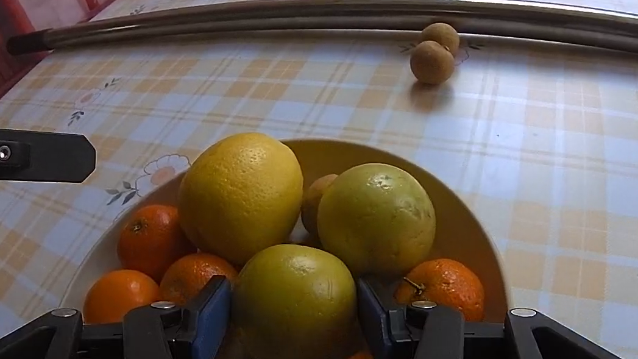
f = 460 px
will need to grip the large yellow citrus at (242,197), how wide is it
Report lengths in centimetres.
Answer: 5.2 centimetres
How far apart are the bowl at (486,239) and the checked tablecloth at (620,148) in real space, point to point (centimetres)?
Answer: 11.8 centimetres
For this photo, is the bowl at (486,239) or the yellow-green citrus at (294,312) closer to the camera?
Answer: the yellow-green citrus
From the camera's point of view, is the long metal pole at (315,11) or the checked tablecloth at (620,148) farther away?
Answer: the long metal pole
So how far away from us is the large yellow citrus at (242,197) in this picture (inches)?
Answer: 7.1 inches
